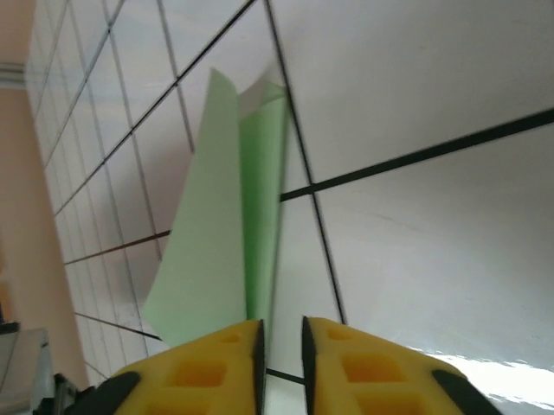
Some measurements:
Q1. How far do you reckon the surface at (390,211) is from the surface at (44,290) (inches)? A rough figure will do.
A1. approx 31 inches

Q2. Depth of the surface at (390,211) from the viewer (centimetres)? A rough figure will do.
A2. The depth is 13 centimetres.

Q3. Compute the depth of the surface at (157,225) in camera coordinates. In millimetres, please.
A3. I'd say 302 millimetres.

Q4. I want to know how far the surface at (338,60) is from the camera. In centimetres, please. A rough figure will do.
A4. Close to 14 centimetres.

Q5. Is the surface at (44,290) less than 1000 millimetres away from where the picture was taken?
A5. yes

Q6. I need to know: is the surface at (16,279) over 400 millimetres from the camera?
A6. yes

